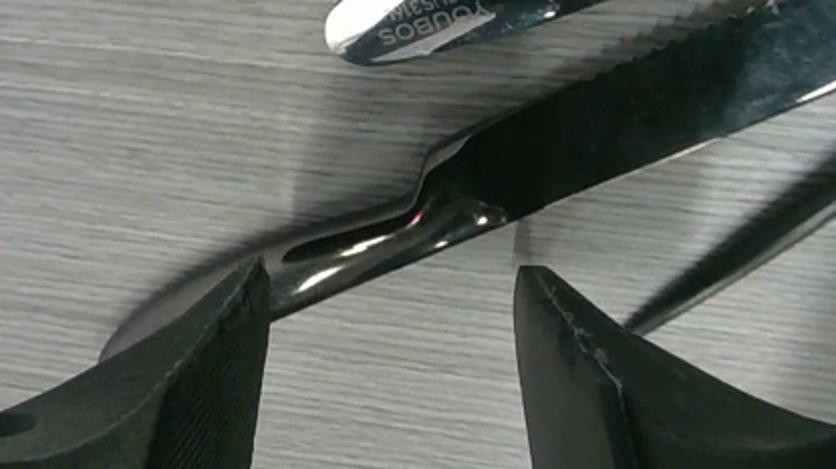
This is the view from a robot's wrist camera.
Looking at this frame, should the TCP go left to align with the black serrated knife at column 788, row 51? Write 1 for yes and 0 for no. -> 0
how far do the fingers have to go forward to get to the black serrated knife at column 788, row 51
Tell me briefly. -> Roughly 9 mm.
